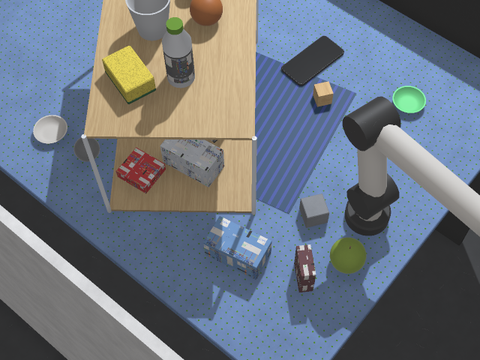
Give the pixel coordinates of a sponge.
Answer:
[129,74]

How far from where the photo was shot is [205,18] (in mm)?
1529

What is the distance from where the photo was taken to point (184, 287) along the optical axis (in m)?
1.621

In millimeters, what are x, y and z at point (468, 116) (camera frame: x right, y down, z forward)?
(539, -149, 1824)

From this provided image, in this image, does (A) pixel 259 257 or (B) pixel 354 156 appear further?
(B) pixel 354 156

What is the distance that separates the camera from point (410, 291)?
99.32 inches

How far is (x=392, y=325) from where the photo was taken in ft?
8.091

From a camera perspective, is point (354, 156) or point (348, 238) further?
point (354, 156)

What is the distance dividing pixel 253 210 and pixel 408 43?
2.023ft

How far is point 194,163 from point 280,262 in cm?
28.3

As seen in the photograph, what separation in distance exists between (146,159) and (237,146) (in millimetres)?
211

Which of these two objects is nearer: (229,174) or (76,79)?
(229,174)

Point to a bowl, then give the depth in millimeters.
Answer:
[50,129], 1815 millimeters

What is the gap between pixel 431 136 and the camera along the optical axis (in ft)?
5.898

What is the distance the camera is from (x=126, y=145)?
5.862 feet

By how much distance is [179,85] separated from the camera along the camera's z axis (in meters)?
1.492

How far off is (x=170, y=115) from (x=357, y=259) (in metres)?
0.482

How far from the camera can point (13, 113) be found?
1.843m

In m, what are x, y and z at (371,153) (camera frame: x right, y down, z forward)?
(0.250, -0.051, 1.472)
